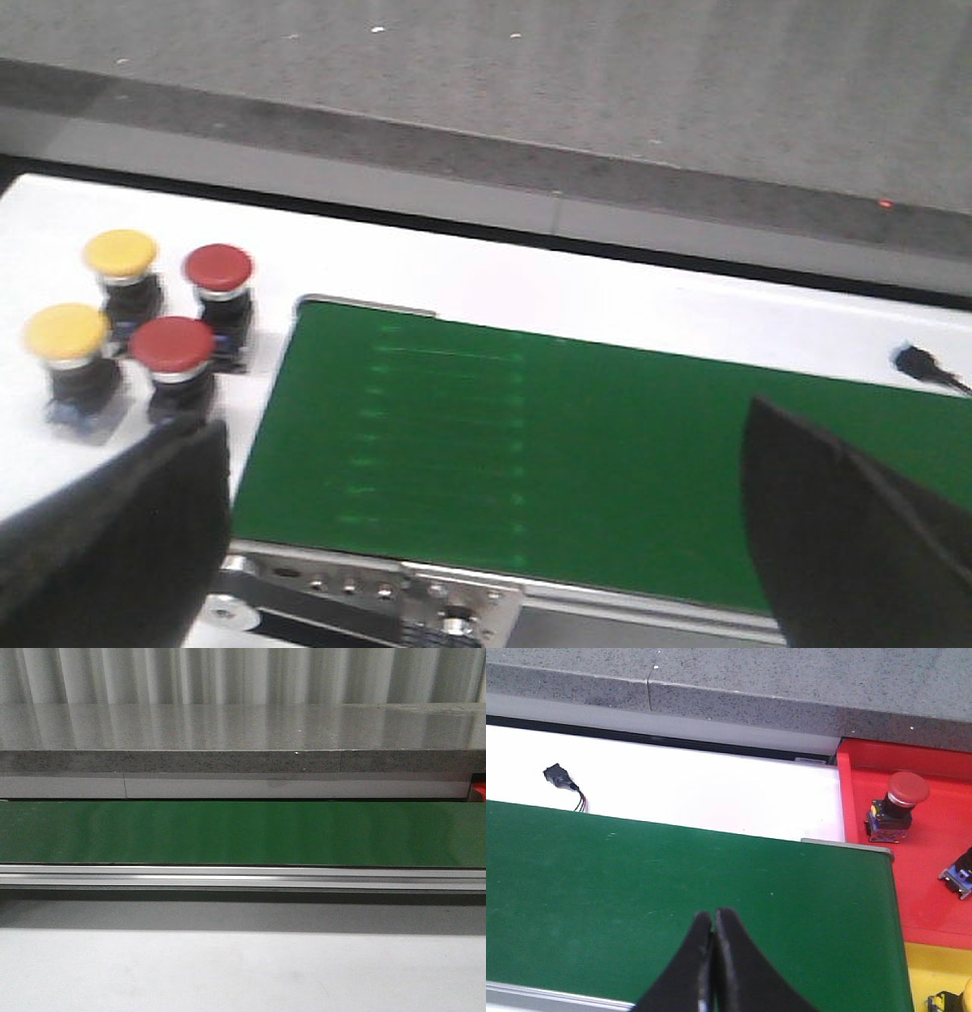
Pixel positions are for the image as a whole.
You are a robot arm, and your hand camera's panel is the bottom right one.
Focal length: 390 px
Seen from the wrist camera, the yellow tray seen at (935, 971) sits off the gripper axis vertically, at 154 millimeters down.
Measured left/right from the fingertips, the upright red button seen at (895, 805) sits 171 millimeters to the right.
Taken left-right from the claw, the red tray seen at (923, 850) is located 216 millimeters to the right.
Looking down the gripper's axis, the fingertips are behind the red tray seen at (923, 850) by 276 millimeters.
